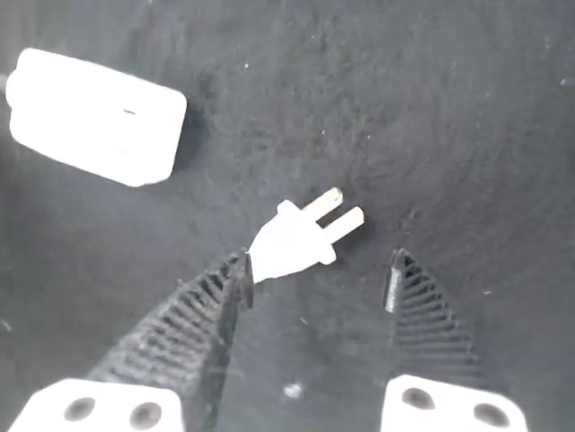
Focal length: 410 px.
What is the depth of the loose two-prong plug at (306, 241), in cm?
13.7
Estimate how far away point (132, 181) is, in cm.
12.8
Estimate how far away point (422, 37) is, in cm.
12.5
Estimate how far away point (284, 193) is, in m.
0.14
